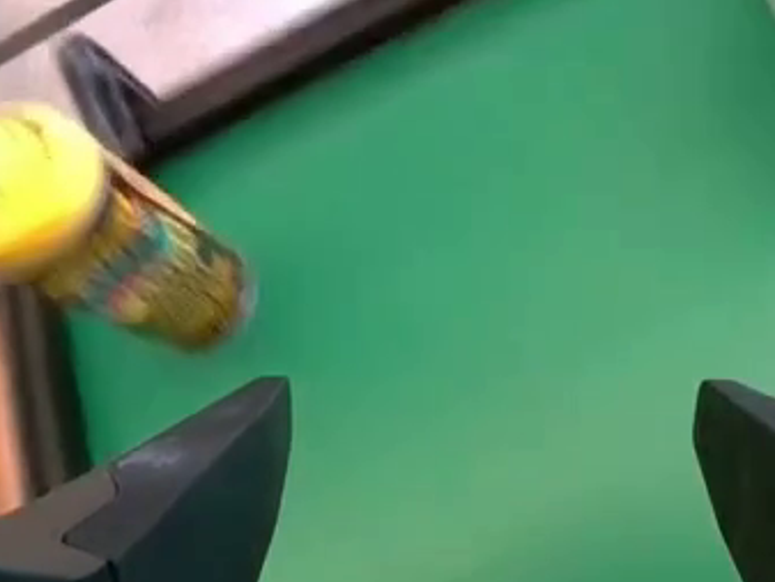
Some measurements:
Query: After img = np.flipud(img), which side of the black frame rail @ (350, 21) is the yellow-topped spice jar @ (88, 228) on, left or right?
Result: Left.
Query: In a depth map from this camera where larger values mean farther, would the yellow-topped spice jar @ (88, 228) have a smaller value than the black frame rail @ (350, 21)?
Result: Yes.
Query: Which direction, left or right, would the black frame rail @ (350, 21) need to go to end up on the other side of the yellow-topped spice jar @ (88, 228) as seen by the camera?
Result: Left.
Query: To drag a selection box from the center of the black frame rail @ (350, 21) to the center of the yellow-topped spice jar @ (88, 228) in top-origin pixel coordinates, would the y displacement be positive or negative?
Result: Positive.
